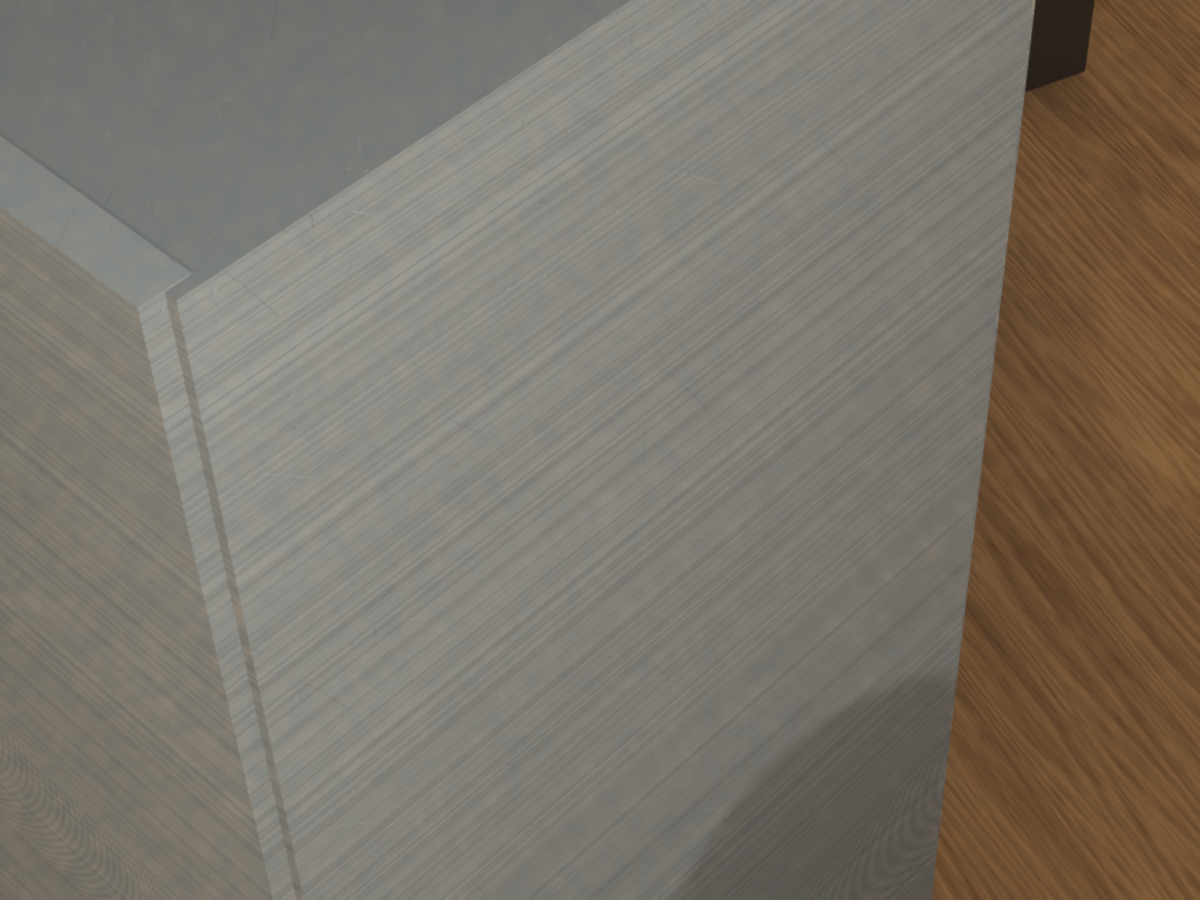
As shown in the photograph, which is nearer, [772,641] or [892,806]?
[772,641]

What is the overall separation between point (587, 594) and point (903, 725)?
0.251m

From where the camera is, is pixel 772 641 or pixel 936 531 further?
pixel 936 531

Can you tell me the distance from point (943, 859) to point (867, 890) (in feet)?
3.335

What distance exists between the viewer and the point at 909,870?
96.7 centimetres

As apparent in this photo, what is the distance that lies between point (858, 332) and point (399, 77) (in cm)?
21.4

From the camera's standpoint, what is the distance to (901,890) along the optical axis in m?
0.972

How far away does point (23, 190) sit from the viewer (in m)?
0.508

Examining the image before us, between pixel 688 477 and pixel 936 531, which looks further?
pixel 936 531

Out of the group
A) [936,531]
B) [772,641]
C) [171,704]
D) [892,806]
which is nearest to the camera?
[171,704]

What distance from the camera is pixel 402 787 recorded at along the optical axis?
64.6cm

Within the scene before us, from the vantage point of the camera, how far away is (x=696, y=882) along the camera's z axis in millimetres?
819

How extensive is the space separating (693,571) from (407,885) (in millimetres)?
117

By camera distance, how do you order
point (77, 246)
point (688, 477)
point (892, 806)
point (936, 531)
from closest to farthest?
point (77, 246), point (688, 477), point (936, 531), point (892, 806)

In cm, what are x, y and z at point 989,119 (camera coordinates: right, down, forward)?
(10.8, -9.1, 69.8)

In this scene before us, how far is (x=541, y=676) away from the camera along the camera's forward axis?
0.670 m

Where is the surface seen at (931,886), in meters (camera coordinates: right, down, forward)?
(0.132, 0.174, 1.007)

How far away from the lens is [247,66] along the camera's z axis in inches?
21.02

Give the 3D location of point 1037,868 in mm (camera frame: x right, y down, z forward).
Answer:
(333, 319, 1927)

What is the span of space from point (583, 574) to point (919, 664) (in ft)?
0.787

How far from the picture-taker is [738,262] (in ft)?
2.088

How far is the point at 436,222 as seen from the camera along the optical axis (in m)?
0.534

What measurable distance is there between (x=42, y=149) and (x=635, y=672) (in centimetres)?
26.0
